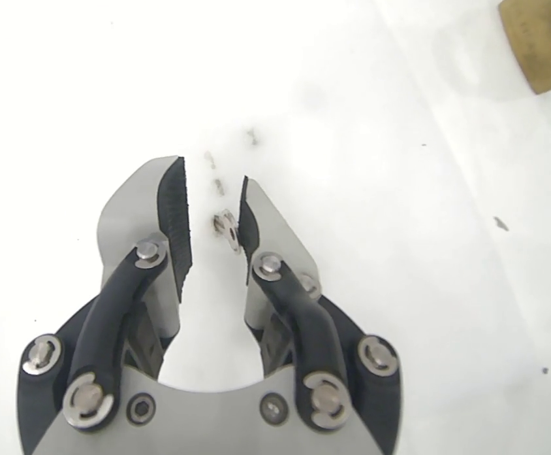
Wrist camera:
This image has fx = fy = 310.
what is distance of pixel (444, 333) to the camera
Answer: approximately 160 mm
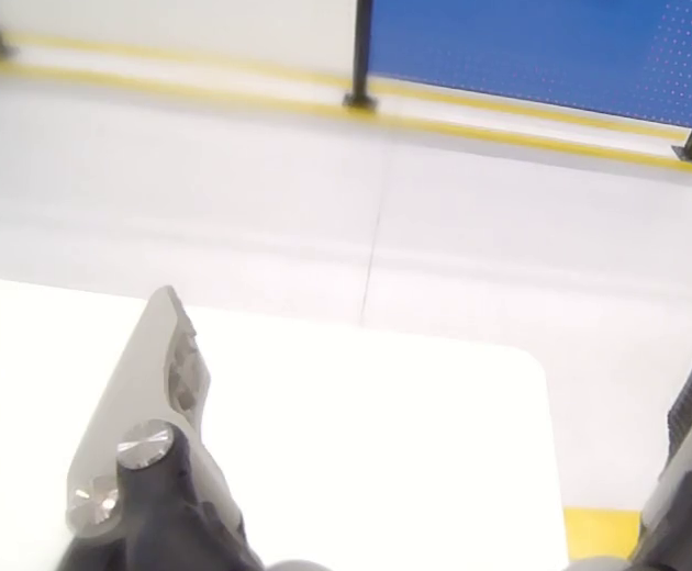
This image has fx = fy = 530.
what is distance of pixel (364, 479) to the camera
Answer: approximately 389 mm
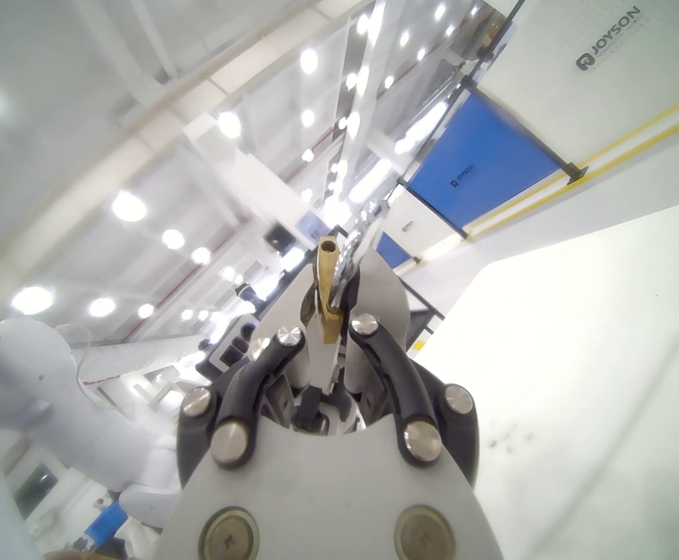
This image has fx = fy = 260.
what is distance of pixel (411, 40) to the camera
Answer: approximately 4157 mm
